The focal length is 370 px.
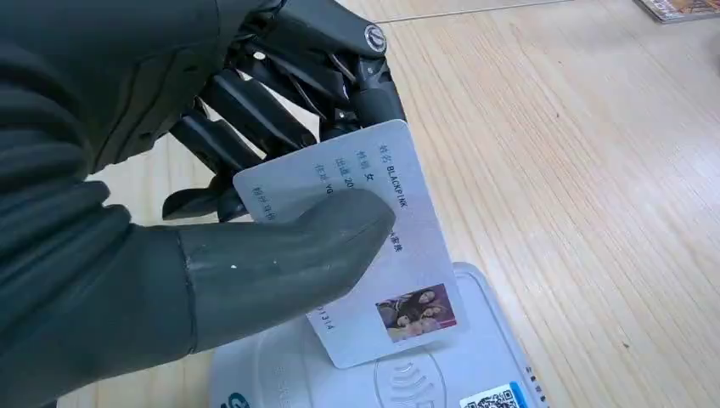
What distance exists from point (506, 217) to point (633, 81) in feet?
0.594

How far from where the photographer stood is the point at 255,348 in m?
0.157

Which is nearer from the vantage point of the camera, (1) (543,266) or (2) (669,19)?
(1) (543,266)

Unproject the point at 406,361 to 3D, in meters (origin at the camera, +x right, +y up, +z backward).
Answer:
(0.020, -0.066, -0.157)

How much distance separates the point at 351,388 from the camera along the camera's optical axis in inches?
5.94

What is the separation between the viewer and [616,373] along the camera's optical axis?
0.166 meters

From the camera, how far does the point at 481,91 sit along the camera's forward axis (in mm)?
260

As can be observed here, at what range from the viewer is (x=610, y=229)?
20.8cm

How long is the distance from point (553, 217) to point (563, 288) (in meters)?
0.043

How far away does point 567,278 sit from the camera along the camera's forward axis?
18.9 cm

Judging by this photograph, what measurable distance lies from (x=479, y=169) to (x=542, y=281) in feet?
0.239

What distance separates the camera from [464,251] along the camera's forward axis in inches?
7.52

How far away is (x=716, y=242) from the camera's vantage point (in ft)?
0.687

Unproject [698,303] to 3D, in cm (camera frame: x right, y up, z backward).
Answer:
(17.5, -5.0, -18.9)

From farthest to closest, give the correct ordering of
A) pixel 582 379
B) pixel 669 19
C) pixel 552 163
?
pixel 669 19 > pixel 552 163 > pixel 582 379

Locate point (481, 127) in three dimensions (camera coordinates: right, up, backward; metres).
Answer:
(0.080, 0.051, -0.240)

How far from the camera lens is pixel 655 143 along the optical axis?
248 millimetres

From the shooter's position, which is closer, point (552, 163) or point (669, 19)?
point (552, 163)

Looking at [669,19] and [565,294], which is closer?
[565,294]

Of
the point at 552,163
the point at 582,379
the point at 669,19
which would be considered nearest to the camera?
the point at 582,379

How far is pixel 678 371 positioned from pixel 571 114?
16.5 cm

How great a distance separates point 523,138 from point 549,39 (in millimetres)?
122

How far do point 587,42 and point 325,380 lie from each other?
0.326 m
